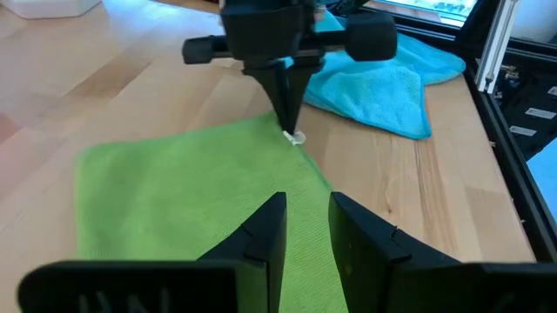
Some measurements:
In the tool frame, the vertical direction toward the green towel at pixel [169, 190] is down.
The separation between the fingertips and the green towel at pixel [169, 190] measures 0.163 meters.
